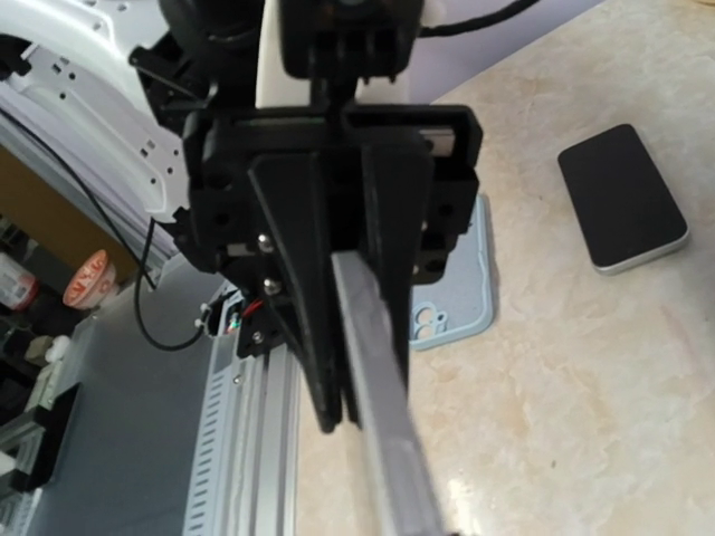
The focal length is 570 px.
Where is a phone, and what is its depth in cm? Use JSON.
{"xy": [631, 222], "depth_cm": 37.5}
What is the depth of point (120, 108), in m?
0.455
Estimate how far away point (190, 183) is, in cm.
17.9
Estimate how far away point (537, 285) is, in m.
0.407
